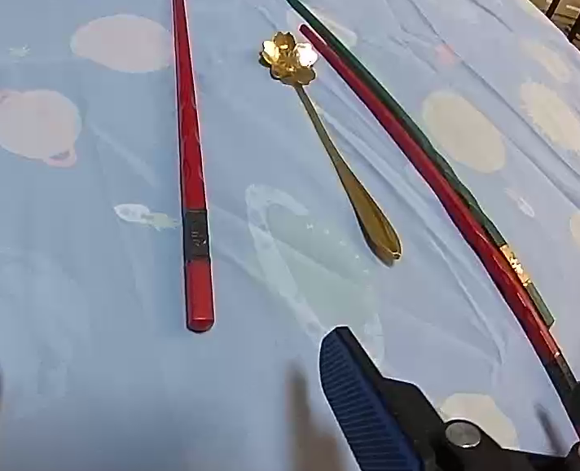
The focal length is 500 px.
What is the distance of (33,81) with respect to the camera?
0.574ft

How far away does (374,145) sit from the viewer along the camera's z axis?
0.214 metres

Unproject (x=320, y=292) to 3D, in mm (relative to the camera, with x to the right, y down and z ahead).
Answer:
(10, 18, 163)

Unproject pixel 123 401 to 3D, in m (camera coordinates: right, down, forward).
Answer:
(-0.042, 0.045, 0.123)

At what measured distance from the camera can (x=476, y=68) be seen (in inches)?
11.53

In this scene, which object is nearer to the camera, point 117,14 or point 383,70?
point 117,14

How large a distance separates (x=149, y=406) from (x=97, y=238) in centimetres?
5.6

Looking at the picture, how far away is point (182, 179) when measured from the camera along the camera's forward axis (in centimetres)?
16.8

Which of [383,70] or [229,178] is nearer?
[229,178]

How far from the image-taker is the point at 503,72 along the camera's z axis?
30.5 centimetres

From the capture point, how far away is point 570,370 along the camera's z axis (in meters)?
0.179

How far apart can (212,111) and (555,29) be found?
0.404m

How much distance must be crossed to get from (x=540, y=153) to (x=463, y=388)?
6.42 inches

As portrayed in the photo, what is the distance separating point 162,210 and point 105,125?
0.142 feet

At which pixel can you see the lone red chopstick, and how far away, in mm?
(188, 151), 175 mm

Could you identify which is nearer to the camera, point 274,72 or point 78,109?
point 78,109

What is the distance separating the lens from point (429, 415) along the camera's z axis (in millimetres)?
92

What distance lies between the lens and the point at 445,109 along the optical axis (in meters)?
0.251
